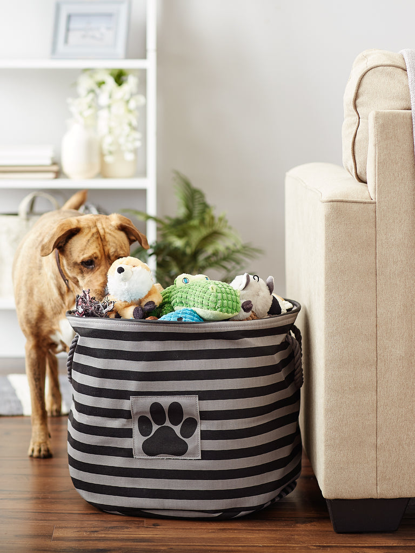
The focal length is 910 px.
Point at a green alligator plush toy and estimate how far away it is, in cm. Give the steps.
Location: (200, 297)
Edge pixels: (162, 295), (250, 307)
Size in pixels = √((250 − 162)² + (307 − 295)²) = 89 px
True size ≈ 16.4 cm
Depth = focal length × true size / size in pixels = 910 × 16.4 / 89 = 167.7 cm
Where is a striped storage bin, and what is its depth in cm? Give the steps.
Location: (185, 415)
Edge pixels: (69, 419), (298, 410)
Size in pixels = √((298 − 69)² + (419 − 410)²) = 229 px
True size ≈ 41.2 cm
Depth = focal length × true size / size in pixels = 910 × 41.2 / 229 = 163.7 cm
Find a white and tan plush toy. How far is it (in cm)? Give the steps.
Location: (132, 289)
Edge pixels: (123, 257), (140, 318)
Size in pixels = √((140 − 123)² + (318 − 257)²) = 63 px
True size ≈ 11.8 cm
Depth = focal length × true size / size in pixels = 910 × 11.8 / 63 = 170.4 cm
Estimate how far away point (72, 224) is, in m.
1.922
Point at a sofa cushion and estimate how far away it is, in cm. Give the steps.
Location: (367, 98)
Edge pixels: (347, 169), (387, 51)
Size in pixels = √((387 − 347)² + (169 − 51)²) = 125 px
True size ≈ 21.7 cm
Depth = focal length × true size / size in pixels = 910 × 21.7 / 125 = 158.0 cm
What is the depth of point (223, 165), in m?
3.047
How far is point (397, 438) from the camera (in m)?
1.577
